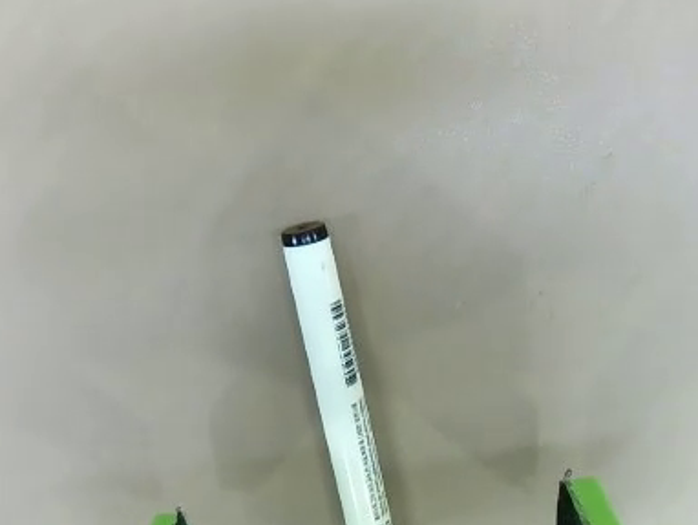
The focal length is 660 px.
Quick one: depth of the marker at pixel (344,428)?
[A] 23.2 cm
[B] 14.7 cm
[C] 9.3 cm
[B]
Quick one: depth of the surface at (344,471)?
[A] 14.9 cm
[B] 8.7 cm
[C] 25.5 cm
[A]
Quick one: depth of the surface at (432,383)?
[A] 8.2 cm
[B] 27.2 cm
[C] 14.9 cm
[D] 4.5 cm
[C]
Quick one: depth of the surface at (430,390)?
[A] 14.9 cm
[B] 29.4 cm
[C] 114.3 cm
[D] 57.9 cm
[A]
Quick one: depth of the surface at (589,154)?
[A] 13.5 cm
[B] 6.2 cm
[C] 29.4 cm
[A]
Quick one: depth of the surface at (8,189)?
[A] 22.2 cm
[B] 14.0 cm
[B]
